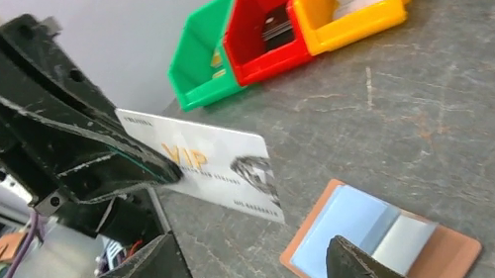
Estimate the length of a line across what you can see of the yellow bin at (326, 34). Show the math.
Physical size ≈ 12.9 cm
Opposite edges: (294, 7), (404, 7)
Size in pixels = 404 - 294 = 110 px
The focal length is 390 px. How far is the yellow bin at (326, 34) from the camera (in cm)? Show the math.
Depth = focal length * physical size / size in pixels = 390 * 12.9 / 110 = 45.7 cm
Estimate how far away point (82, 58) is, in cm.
71.1
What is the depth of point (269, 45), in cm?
60.5
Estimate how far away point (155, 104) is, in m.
0.812
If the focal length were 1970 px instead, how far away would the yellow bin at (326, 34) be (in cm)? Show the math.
Depth = focal length * physical size / size in pixels = 1970 * 12.9 / 110 = 231.0 cm
